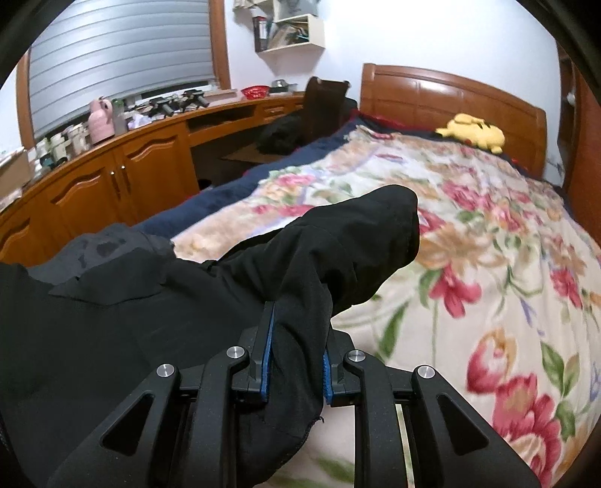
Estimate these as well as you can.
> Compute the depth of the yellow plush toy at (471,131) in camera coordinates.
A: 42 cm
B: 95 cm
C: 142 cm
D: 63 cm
B
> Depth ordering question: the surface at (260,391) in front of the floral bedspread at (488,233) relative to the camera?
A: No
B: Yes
B
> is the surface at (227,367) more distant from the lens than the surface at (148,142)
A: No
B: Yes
A
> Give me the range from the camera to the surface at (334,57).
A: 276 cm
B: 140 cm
B
